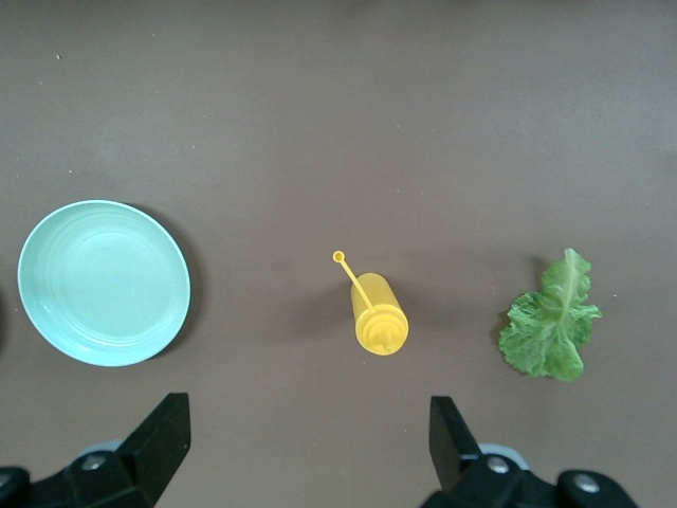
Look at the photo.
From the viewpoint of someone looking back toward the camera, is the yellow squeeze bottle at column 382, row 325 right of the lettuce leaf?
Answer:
yes
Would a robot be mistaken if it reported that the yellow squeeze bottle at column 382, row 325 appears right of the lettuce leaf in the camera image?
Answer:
yes
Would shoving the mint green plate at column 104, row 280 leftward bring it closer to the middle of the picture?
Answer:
no
